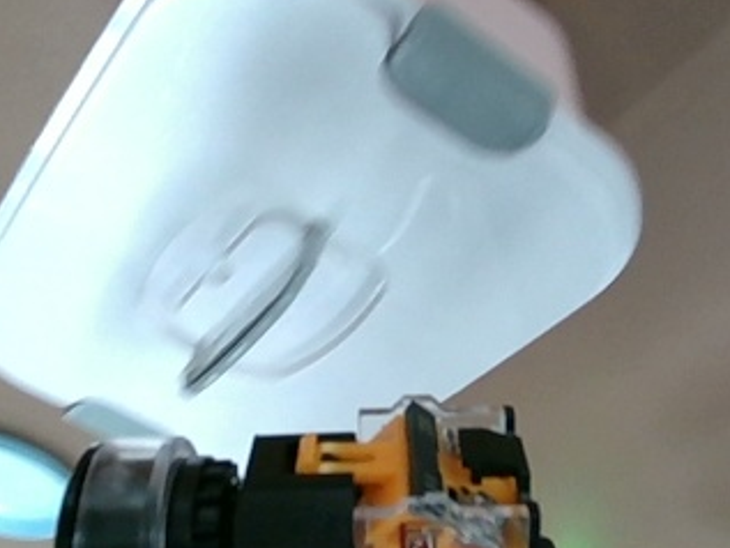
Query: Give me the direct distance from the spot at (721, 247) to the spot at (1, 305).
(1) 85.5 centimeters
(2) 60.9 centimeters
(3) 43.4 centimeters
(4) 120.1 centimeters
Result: 3
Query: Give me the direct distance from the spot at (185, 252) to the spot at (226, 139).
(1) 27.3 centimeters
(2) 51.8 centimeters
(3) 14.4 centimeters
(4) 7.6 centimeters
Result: 4
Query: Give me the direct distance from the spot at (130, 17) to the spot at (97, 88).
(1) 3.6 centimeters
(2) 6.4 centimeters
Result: 1
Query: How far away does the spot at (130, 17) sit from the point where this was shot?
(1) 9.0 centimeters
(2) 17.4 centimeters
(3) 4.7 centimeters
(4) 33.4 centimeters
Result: 4
